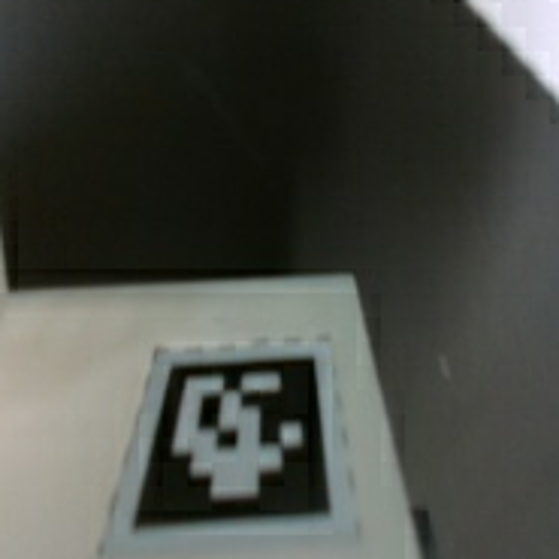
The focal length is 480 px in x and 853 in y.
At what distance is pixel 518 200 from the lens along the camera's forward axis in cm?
10.7

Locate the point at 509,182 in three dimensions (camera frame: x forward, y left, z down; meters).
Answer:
(0.106, -0.051, -0.012)

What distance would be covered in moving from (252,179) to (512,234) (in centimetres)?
6.0

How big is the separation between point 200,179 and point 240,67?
1.6 cm

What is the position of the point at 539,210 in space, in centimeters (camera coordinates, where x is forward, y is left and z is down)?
(10.8, -5.9, -0.9)

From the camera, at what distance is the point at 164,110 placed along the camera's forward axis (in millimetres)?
101

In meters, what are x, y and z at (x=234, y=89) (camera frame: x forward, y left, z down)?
(0.100, 0.009, -0.022)

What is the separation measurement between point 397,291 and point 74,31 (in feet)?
0.249

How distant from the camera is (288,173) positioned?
0.104 m

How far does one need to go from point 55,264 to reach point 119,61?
0.098 ft

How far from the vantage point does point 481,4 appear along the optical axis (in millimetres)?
98

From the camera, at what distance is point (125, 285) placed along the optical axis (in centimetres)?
10.8

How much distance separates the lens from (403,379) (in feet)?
0.379

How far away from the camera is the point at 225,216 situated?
0.347 feet

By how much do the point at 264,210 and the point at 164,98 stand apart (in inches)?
0.97

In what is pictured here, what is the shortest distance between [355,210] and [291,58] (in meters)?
0.023

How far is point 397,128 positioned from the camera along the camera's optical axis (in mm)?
103

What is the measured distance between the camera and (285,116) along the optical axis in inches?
4.00
